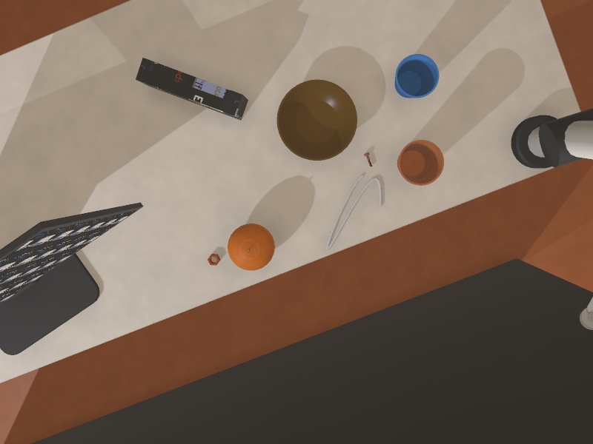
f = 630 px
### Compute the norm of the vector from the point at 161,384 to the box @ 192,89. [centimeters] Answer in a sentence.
The distance is about 128.2 cm.

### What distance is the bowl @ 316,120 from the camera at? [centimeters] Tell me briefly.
Looks like 112.6 cm.

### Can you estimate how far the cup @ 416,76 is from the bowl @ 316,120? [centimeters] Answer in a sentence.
I get 19.1 cm.

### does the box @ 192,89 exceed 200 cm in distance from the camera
No

